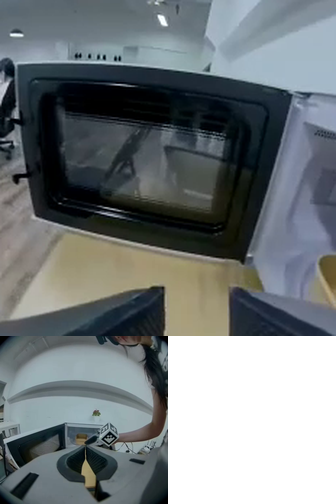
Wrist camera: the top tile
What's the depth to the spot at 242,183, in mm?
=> It's roughly 256 mm from the lens.
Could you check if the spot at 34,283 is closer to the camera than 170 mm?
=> No.
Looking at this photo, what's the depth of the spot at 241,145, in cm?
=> 24.6 cm.
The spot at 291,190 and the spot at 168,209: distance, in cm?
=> ~16.5 cm
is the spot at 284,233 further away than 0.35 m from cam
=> No.
